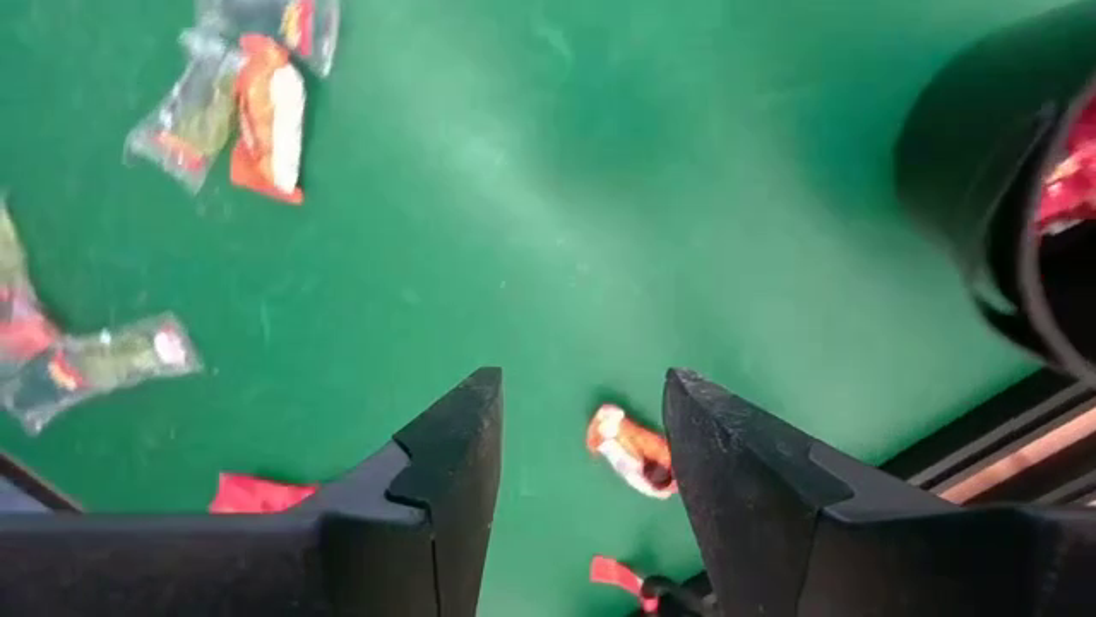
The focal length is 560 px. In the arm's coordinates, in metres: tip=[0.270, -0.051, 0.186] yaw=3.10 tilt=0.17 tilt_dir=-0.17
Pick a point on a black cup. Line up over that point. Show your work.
Black cup: pixel (1002, 172)
Going straight down, the gripper lands at: (630, 221)
Gap right in the image ≈ 0.114 m
Gap up in the image ≈ 0.037 m
Image right, in the arm's axes = (cos(yaw), sin(yaw)) = (cos(3.10), sin(3.10)) = (-0.999, 0.042)
Image up, in the arm's axes = (-sin(yaw), cos(yaw)) = (-0.042, -0.999)
Move = gap right × image right + gap up × image up = 0.114 × (-0.999, 0.042) + 0.037 × (-0.042, -0.999) = (-0.115, -0.032) m
New position = tip + move = (0.270, -0.051) + (-0.115, -0.032) = (0.155, -0.083) m
Distance to move = √((-0.115)² + (-0.032)²) = 0.119 m
Lined up before the move (within 0.02 m)? 0.119 ≥ 0.02, so no
